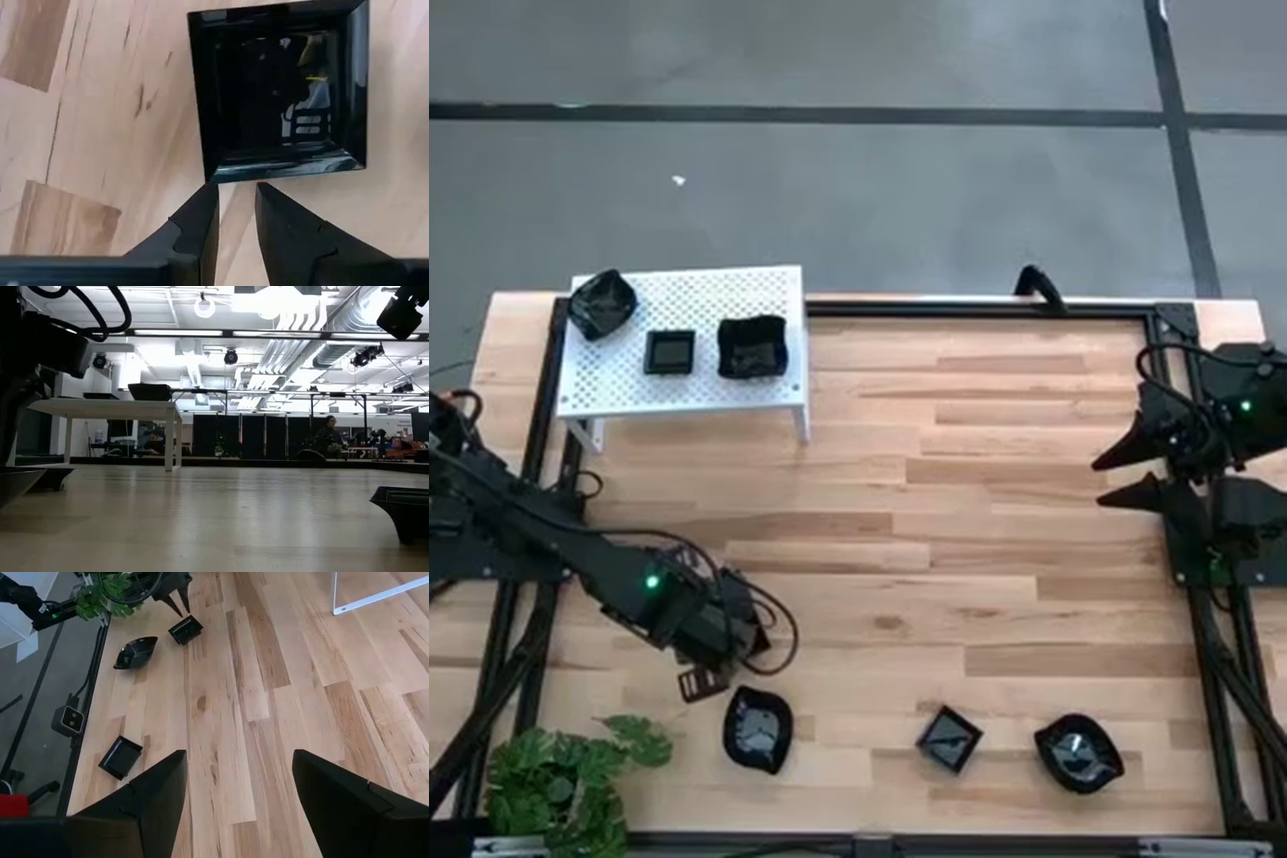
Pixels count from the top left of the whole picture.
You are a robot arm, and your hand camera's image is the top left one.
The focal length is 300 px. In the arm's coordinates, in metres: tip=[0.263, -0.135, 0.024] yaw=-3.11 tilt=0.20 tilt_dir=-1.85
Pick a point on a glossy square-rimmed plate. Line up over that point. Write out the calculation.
Glossy square-rimmed plate: pixel (279, 86)
Going straight down, the gripper lands at: (233, 180)
Error right in the picture ~ 0.016 m
Error up in the picture ~ 0.041 m
Picture right, in the arm's axes = (cos(yaw), sin(yaw)) = (cos(-3.11), sin(-3.11)) = (-1.000, -0.032)
Picture up, in the arm's axes = (-sin(yaw), cos(yaw)) = (0.032, -1.000)
Move = error right * picture right + error up * picture up = 0.016 * (-1.000, -0.032) + 0.041 * (0.032, -1.000) = (-0.015, -0.042) m
New position = tip + move = (0.263, -0.135) + (-0.015, -0.042) = (0.248, -0.177) m
Length of the move = sqrt((-0.015)**2 + (-0.042)**2) = 0.045 m
Lined up to begin with (within 0.02 m)? 0.045 >= 0.02, so no
